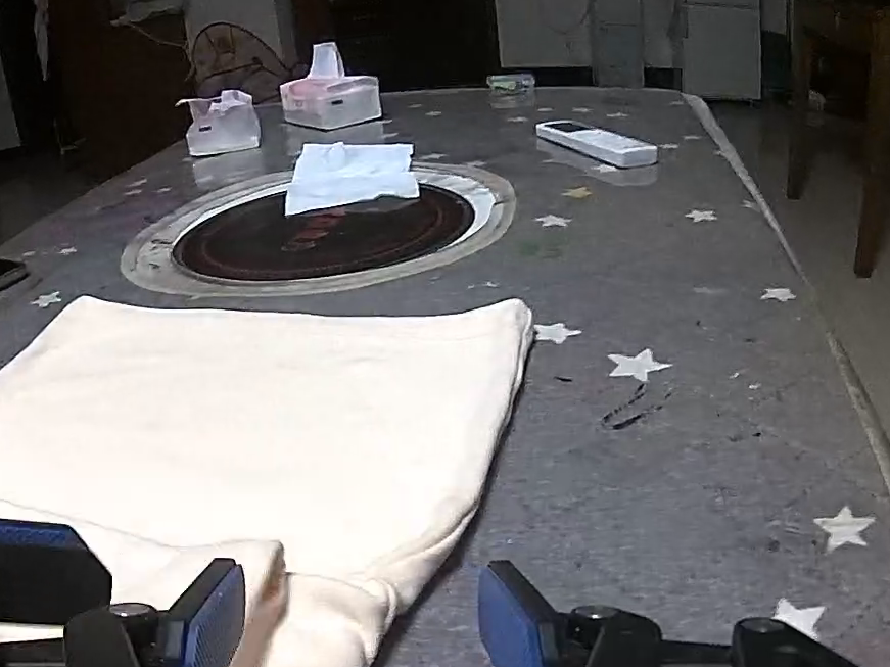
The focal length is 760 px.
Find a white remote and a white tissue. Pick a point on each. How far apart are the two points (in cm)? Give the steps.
White remote: at (596, 144), depth ≈ 65.2 cm
White tissue: at (350, 177), depth ≈ 67.0 cm
Offset in the image plane ≈ 22.9 cm
Depth offset = 67.0 − 65.2 = 1.8 cm
Straight-line distance = √(offset in the image plane² + depth offset²) = √(22.9² + 1.8²) = 23.0 cm
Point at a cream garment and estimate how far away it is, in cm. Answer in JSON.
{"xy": [259, 401], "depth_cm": 34.7}
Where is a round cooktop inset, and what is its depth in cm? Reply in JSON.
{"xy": [325, 238], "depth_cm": 56.1}
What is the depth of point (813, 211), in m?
2.365
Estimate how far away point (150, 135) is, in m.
3.888
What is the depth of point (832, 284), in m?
1.871
